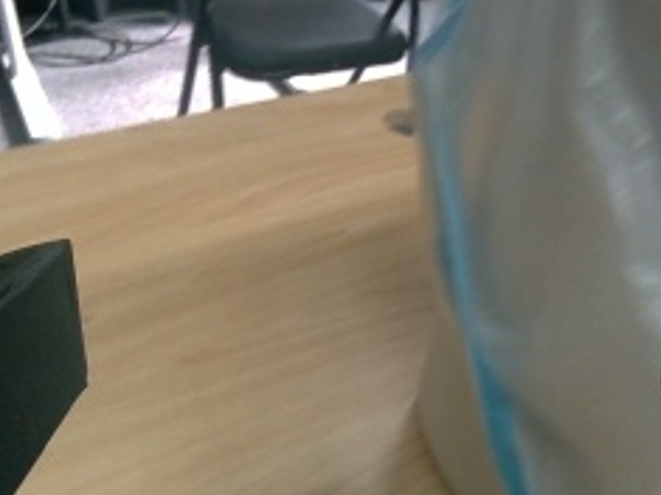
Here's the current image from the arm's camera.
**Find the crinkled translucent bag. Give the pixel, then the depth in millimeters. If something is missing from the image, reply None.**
(623, 234), 155mm

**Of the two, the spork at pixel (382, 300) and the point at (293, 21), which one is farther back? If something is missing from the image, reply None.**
None

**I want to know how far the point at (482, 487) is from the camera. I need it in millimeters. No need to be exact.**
265mm

